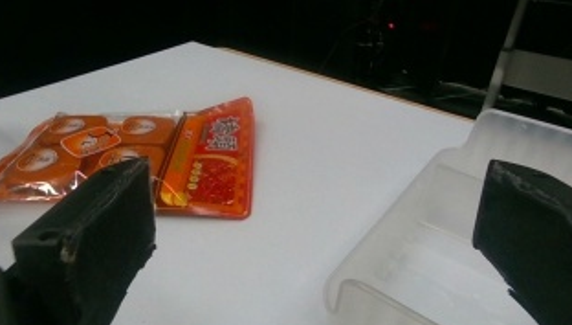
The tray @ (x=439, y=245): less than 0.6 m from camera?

yes

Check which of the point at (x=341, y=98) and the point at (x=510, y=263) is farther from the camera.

the point at (x=341, y=98)

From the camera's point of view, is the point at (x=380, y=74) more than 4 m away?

no

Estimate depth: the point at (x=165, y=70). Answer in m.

0.64 m

